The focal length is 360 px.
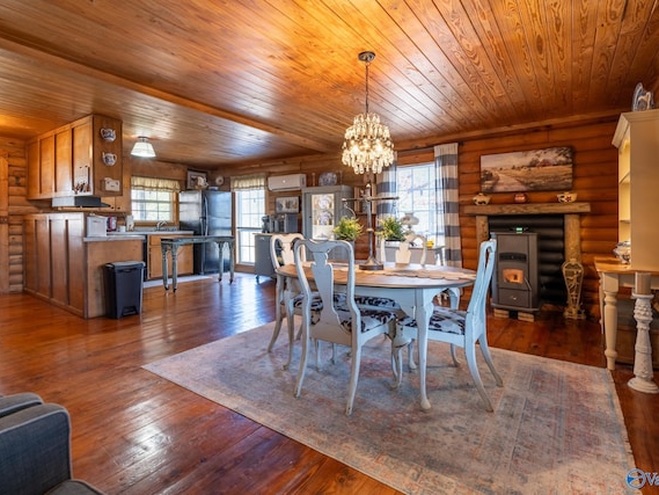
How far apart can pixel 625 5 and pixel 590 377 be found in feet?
7.68

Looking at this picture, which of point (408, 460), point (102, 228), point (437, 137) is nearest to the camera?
point (408, 460)

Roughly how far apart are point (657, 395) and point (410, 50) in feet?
9.09

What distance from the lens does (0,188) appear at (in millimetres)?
5253

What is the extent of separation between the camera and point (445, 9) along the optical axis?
2.15 m

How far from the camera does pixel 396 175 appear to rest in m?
5.50

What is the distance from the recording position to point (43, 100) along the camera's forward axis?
356 centimetres

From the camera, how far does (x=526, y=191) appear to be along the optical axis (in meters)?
4.55

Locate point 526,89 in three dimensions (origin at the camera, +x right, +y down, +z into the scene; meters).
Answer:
(1.87, -1.50, 3.46)

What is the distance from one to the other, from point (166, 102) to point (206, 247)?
4105 mm

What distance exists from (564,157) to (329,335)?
3.78 m

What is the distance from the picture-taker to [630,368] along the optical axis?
2.67 m

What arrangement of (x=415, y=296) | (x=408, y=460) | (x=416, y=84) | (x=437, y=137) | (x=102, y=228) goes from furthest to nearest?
(x=437, y=137) > (x=102, y=228) > (x=416, y=84) > (x=415, y=296) > (x=408, y=460)

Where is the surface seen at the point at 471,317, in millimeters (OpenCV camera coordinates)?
(866, 423, 2213)

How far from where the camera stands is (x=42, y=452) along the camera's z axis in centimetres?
87

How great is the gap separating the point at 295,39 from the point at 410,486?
8.69 feet

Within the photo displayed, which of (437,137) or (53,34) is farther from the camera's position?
(437,137)

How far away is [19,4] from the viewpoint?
6.77 feet

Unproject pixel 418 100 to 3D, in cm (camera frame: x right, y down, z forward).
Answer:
(90, -149, 367)

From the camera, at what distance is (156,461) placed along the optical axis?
1662 millimetres

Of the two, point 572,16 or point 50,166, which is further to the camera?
point 50,166

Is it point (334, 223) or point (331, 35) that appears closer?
point (331, 35)

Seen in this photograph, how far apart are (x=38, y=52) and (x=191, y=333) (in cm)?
254
